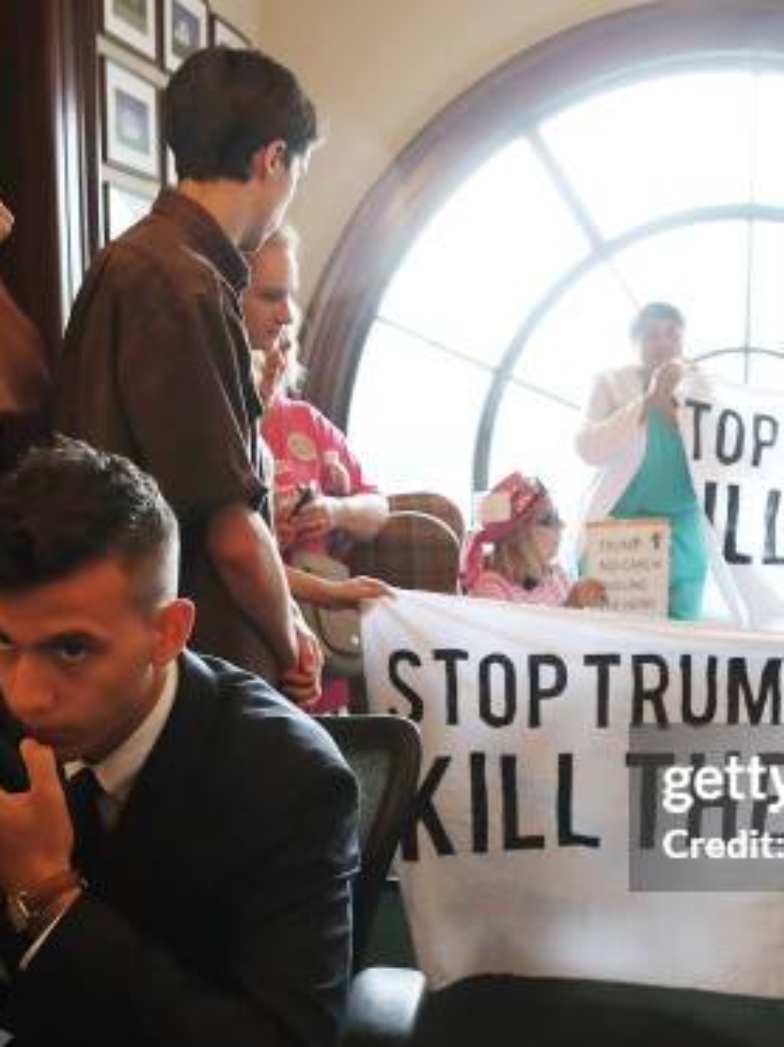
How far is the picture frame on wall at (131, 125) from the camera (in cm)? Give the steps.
Edges: (106, 56), (158, 177)
Real size ~ 30.0 cm
Apparent size = sqrt((158 - 106)**2 + (177 - 56)**2) = 132 px
Focal length ~ 1220 px
Depth = focal length * real size / apparent size = 1220 * 30.0 / 132 = 277.3 cm
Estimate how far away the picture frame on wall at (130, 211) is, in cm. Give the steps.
Edges: (106, 179), (106, 241)
Real size ~ 13.9 cm
Apparent size = 241 - 179 = 62 px
Depth = focal length * real size / apparent size = 1220 * 13.9 / 62 = 273.5 cm
